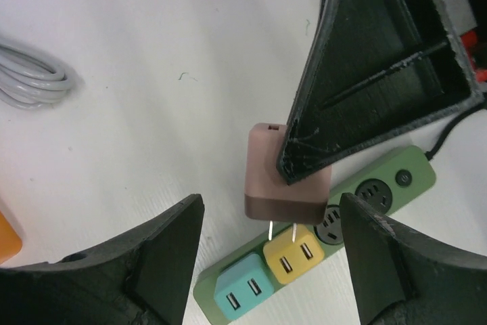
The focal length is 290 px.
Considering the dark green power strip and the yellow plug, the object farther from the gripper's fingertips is the dark green power strip.
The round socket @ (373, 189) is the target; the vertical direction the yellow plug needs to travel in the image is up.
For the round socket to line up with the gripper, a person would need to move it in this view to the left.
